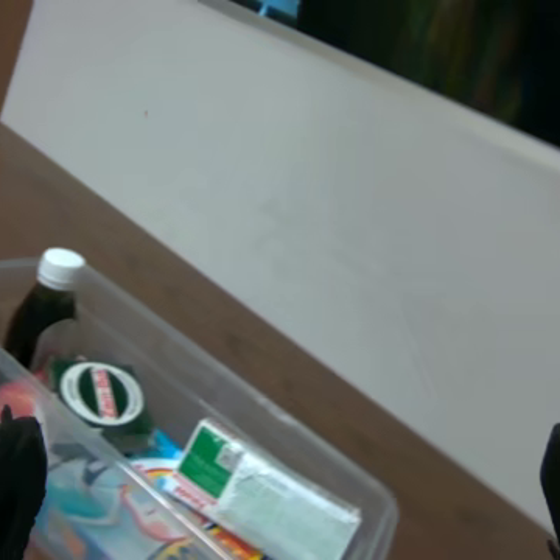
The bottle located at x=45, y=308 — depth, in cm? That's 36.6 centimetres.
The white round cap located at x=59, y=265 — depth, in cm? That's 35.8 centimetres.
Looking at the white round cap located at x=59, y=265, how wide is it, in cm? That'd be about 2.7 centimetres.
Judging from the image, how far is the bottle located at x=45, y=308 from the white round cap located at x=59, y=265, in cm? 3.6 centimetres or so.
